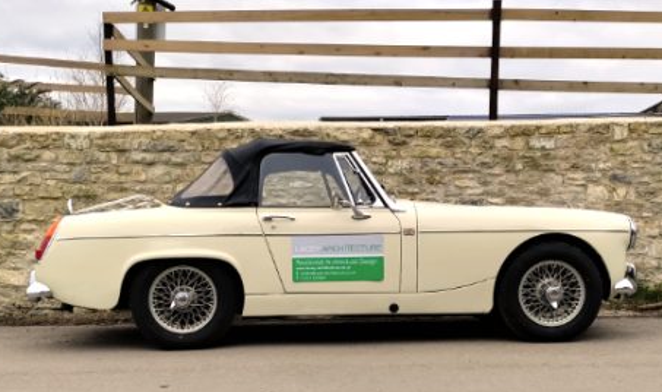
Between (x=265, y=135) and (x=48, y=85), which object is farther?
(x=48, y=85)

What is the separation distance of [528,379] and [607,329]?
2116mm

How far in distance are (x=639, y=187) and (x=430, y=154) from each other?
2183 millimetres

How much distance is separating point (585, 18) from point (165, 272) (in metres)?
5.86

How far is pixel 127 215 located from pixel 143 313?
74 cm

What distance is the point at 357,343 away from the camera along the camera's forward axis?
6.79 m

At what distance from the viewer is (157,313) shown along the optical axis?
6.47 metres

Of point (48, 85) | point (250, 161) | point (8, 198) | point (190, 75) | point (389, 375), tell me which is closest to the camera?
point (389, 375)

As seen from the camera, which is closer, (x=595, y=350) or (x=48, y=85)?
(x=595, y=350)

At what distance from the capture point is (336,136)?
350 inches

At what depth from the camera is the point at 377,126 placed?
897cm

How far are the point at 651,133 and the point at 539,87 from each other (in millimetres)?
1520

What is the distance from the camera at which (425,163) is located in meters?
8.96

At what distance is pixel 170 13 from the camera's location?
10074 mm

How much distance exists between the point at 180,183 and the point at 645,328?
182 inches

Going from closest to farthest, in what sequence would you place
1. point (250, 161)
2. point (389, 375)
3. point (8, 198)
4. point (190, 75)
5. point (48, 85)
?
point (389, 375)
point (250, 161)
point (8, 198)
point (190, 75)
point (48, 85)

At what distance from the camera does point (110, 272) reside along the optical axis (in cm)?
641

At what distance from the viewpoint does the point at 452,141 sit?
29.4ft

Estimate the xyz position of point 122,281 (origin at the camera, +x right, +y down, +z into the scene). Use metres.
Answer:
(-1.54, 0.63, 6.43)

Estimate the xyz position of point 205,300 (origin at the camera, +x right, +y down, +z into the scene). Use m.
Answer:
(-0.94, 0.78, 6.50)

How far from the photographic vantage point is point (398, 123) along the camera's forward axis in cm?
906

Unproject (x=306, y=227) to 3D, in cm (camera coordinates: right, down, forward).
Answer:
(-19, 24, 649)
